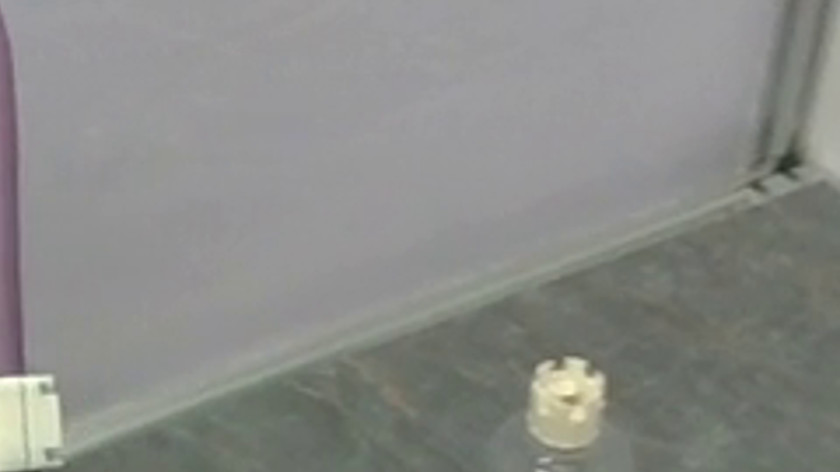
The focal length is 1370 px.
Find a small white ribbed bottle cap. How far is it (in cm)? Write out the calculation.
Position in the image: (565, 389)
Endpoints: (565, 358), (565, 449)
Apparent size = 449 - 358 = 91 px
Actual size ≈ 4.0 cm
Depth = focal length · actual size / apparent size = 1370 · 4.0 / 91 = 60.2 cm
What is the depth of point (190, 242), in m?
0.87
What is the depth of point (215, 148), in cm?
83.4
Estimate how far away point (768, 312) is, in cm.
89.8
